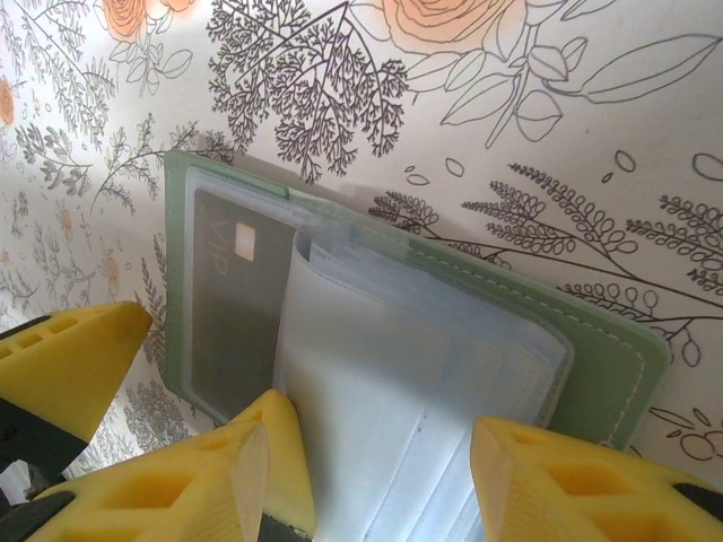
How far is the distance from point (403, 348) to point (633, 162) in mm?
60

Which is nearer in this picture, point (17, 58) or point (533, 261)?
point (533, 261)

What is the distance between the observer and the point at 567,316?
0.090 m

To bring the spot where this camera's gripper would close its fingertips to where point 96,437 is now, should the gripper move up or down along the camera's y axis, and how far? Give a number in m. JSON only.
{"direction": "down", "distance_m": 0.074}

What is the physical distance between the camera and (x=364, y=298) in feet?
0.353

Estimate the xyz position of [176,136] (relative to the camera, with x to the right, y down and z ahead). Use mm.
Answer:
(-73, -52, 169)

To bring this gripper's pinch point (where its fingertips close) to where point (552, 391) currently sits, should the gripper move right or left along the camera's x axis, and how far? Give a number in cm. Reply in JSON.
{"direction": "right", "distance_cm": 3.7}

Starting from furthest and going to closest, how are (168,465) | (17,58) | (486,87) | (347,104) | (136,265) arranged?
(17,58), (136,265), (347,104), (486,87), (168,465)

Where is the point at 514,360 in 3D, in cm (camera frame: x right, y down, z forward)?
(3.1, 1.8, 9.0)

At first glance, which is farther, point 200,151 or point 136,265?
point 136,265

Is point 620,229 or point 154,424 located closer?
point 620,229

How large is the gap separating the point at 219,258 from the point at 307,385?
2.21 inches

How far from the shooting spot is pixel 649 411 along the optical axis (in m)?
0.085

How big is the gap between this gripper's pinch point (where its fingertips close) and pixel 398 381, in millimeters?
17

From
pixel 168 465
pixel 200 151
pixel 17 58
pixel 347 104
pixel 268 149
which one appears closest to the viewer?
pixel 168 465

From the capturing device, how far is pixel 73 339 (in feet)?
0.580

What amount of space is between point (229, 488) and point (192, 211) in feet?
0.360

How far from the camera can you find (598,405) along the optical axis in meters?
0.089

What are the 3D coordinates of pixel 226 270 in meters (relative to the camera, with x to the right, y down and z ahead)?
(-0.047, 0.000, 0.150)

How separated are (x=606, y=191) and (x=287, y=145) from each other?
0.089m

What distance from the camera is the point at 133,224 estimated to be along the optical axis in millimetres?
203

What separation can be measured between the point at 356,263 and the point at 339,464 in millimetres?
59

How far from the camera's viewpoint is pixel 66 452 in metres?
0.186

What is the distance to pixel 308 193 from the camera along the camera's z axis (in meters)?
0.131

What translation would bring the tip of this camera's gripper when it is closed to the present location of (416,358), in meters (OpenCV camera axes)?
(0.011, -0.015, 0.009)

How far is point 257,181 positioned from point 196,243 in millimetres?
40

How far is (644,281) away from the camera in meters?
0.082
